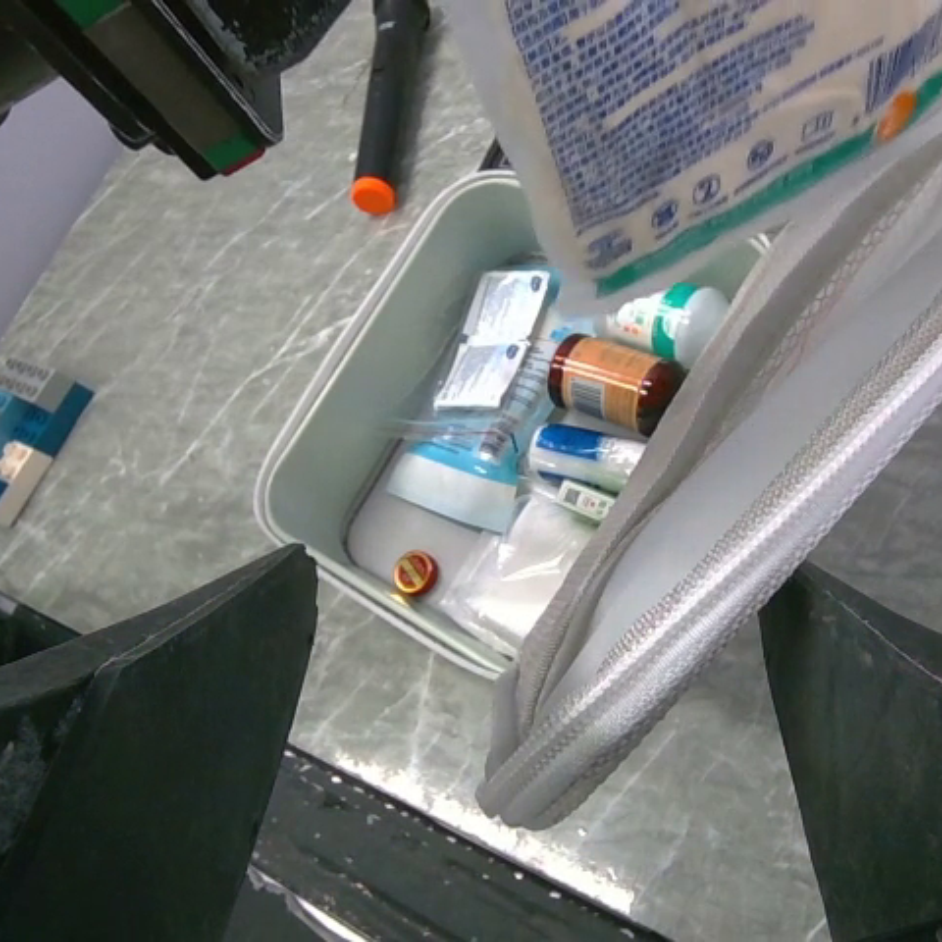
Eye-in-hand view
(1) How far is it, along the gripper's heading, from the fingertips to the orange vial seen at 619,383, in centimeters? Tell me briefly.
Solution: 21.6cm more.
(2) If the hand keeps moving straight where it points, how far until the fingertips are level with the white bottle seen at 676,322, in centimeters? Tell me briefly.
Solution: 24.3cm more.
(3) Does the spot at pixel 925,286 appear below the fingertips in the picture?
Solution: No.
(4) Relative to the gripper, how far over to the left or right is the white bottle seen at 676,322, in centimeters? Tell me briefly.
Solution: Around 6.4cm to the right.
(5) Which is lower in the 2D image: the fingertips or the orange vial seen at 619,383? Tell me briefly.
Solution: The fingertips are lower in the 2D image.
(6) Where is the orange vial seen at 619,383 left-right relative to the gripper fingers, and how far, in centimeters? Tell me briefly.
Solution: About 3.4cm to the right.
